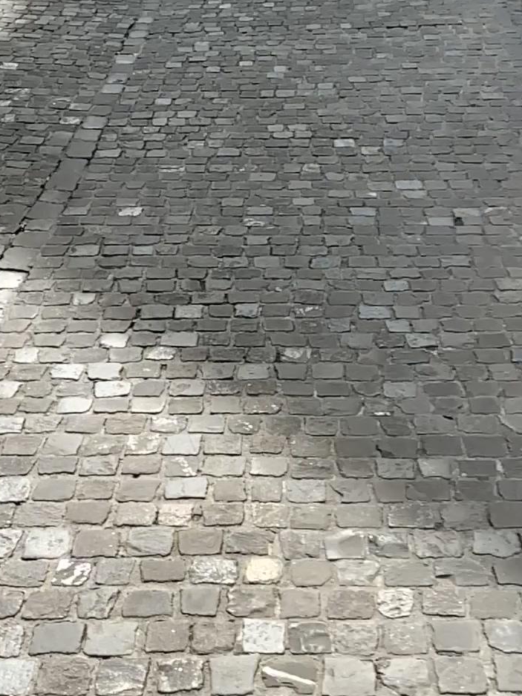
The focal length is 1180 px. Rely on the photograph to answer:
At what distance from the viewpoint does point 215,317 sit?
3.59 metres

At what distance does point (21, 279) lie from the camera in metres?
3.85

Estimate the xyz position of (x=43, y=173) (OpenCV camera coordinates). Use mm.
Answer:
(-875, -704, 4741)

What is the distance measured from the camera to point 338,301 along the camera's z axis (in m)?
3.69

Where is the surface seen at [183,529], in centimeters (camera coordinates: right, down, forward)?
(-17, 40, 260)

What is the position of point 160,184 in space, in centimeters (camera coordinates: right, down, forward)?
(-40, -64, 463)

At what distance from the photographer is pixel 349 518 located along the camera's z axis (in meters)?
2.64

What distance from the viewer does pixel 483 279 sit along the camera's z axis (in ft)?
12.6

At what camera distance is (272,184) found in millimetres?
4630

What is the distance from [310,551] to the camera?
2526mm

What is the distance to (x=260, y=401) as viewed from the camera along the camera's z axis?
3117 mm

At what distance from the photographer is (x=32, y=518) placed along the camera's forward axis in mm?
2639
